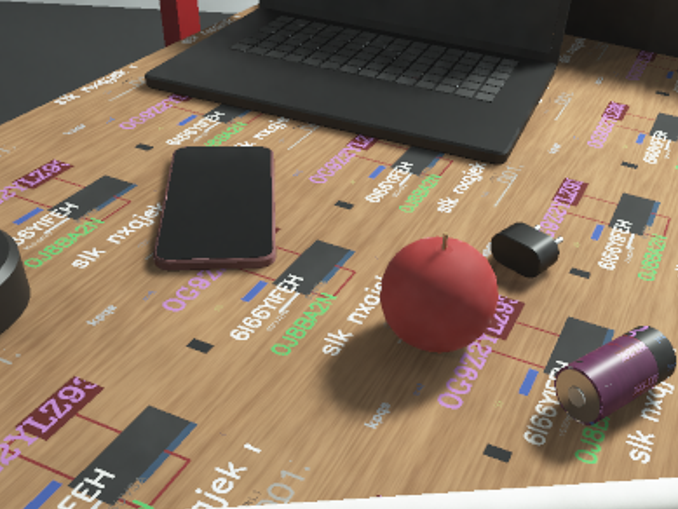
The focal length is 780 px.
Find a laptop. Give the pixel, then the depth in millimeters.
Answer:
(400, 18), 835 millimeters

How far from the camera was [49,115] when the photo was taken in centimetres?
68.0

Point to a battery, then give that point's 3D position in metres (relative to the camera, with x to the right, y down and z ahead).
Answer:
(614, 373), at (0.140, 0.060, 0.380)

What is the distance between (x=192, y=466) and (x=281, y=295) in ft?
0.453

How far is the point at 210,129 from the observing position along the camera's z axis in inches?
26.27

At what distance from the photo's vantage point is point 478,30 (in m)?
0.807

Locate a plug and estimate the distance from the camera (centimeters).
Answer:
[525, 250], 49.1 centimeters

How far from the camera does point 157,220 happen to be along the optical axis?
550mm

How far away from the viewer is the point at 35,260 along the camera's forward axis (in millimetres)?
509

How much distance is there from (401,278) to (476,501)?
0.132m

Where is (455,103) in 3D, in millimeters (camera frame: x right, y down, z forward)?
(105, -134, 697)

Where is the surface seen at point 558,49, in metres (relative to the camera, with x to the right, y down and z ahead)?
(0.221, -0.206, 0.782)

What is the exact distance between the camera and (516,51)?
799mm

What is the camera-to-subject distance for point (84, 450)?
0.380m

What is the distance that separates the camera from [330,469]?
14.52 inches
